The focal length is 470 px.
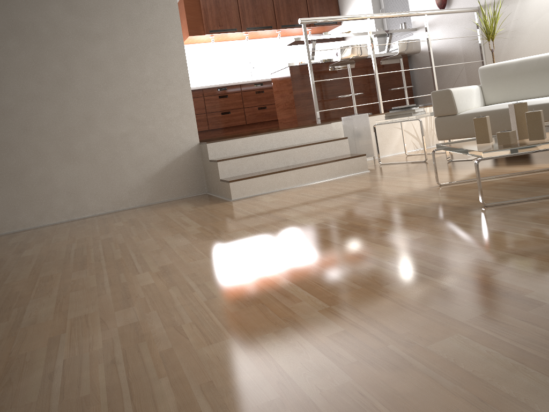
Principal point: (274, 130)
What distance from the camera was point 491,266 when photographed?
1398 millimetres

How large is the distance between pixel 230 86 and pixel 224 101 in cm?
25

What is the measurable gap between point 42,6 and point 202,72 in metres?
4.20

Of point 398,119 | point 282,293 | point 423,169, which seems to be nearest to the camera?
point 282,293

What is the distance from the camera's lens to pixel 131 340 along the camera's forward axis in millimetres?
1264

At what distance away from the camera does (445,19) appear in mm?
5969

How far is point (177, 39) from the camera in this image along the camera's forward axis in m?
4.12

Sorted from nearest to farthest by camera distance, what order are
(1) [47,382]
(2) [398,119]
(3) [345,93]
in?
1. (1) [47,382]
2. (2) [398,119]
3. (3) [345,93]

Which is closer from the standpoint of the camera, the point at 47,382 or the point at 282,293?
the point at 47,382

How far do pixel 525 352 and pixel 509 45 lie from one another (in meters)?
4.92

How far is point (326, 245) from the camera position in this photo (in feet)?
6.23

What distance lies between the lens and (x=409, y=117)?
13.2 ft

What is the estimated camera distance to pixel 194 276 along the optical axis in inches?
69.3

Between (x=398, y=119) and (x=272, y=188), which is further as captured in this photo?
(x=398, y=119)

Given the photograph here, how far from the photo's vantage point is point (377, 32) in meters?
6.24

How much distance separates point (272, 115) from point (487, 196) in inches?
215

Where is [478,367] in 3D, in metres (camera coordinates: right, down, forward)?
(0.39, 0.45, 0.89)

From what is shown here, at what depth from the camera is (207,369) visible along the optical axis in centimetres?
105

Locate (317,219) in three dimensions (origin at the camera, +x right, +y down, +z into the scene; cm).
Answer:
(22, 45, 241)

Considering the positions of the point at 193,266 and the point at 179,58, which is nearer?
the point at 193,266

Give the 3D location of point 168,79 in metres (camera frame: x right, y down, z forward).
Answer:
(-0.92, -0.44, 4.08)

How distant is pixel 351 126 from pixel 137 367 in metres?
3.51

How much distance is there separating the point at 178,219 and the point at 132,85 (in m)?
1.46
